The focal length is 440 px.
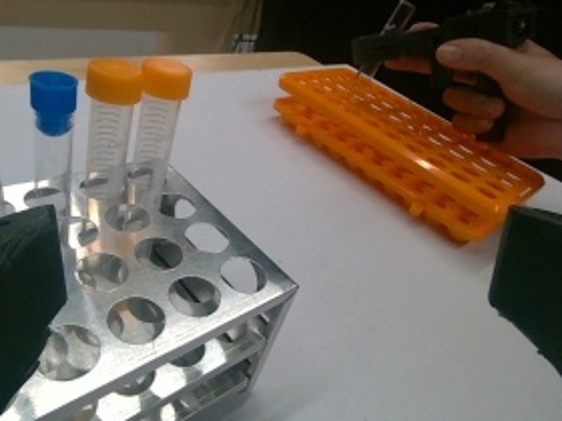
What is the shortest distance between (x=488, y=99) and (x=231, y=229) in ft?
0.997

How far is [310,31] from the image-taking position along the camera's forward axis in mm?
1506

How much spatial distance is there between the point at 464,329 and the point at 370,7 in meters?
1.263

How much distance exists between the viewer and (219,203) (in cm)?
32.5

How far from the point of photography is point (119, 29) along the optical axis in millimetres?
1594

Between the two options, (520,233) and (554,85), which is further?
(554,85)

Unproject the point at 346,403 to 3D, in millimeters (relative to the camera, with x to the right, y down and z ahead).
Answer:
(32, 98, 225)

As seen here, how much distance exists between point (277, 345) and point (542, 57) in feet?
1.045

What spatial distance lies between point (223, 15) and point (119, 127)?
1.867 metres

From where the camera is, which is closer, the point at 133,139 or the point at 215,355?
the point at 215,355

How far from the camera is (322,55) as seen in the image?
1506 millimetres

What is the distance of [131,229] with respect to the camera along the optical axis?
0.168 m

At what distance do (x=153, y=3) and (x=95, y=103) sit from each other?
66.75 inches

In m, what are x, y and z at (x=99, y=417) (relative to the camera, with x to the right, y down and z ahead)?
(-0.059, 0.068, 0.135)

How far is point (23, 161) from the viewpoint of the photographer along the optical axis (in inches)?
11.48

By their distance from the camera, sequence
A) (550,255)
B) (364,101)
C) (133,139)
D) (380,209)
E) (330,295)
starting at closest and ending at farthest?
(550,255)
(330,295)
(133,139)
(380,209)
(364,101)

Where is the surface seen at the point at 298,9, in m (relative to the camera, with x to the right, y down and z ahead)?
(0.055, -0.692, 1.510)

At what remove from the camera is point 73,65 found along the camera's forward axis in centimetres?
48.5

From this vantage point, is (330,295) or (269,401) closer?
(269,401)

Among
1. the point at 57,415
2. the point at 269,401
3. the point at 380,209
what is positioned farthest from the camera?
the point at 380,209

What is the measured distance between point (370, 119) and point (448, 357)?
0.742ft

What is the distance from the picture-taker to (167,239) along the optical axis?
0.557ft

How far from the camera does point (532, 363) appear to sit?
294mm
